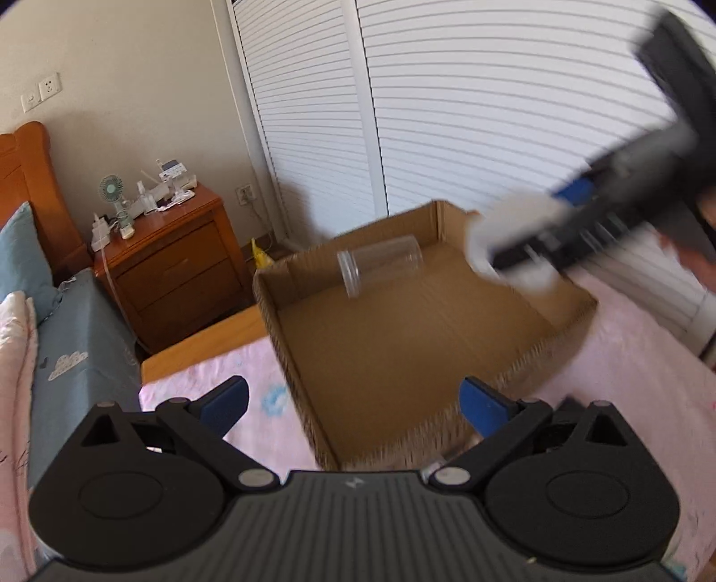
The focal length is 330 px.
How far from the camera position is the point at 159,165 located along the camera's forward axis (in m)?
1.00

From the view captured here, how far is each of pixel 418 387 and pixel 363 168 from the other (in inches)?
28.39

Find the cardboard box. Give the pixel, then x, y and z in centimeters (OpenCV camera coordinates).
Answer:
(564, 331), at (15.7, 2.3, 21.2)

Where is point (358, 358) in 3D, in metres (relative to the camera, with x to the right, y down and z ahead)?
(0.005, 0.055, 0.318)

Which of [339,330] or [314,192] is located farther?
[314,192]

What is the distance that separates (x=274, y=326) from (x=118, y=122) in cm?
121.4

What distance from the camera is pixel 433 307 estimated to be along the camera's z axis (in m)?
0.35

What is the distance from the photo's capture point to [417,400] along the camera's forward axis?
10.57 inches

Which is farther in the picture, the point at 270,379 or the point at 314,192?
the point at 314,192

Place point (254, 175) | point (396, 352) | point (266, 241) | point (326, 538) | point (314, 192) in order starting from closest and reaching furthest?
point (326, 538), point (396, 352), point (314, 192), point (254, 175), point (266, 241)

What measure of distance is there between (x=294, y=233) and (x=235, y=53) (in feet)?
2.90

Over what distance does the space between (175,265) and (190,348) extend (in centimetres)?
70.0

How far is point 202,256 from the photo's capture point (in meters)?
1.01

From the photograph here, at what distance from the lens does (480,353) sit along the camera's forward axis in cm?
29.0

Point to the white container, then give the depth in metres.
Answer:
[501, 233], 0.190 metres

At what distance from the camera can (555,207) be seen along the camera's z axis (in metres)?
0.19

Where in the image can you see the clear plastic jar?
[381, 265]

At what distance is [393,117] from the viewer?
0.64 metres

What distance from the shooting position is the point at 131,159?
0.99 m

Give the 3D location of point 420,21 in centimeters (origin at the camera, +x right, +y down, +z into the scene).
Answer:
(12.0, -50.3, 43.5)
